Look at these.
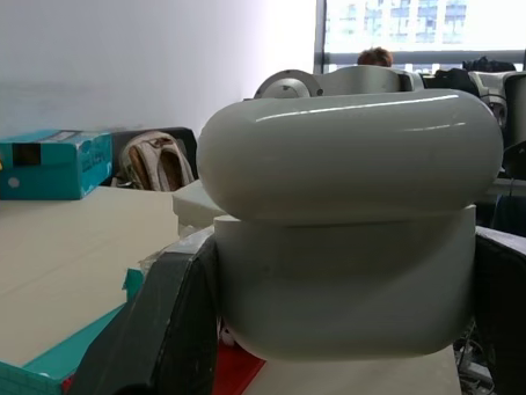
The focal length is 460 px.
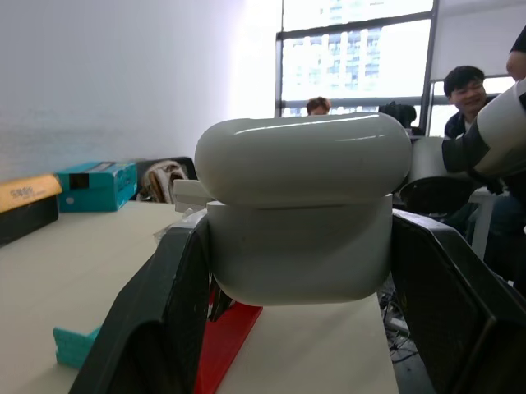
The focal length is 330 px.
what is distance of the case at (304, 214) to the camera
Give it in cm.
Approx. 8.5 centimetres
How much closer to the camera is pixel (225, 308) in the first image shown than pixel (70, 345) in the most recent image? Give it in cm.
18.1 centimetres
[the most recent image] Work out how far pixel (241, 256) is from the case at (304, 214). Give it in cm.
Approx. 2.1 centimetres
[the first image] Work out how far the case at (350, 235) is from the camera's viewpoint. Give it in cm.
Approx. 8.4 centimetres
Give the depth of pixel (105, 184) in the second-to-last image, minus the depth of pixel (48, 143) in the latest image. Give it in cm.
18.5 centimetres
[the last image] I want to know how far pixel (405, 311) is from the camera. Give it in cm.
Approx. 8.1 centimetres
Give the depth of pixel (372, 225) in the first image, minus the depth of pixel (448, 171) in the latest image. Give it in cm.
-24.1 centimetres
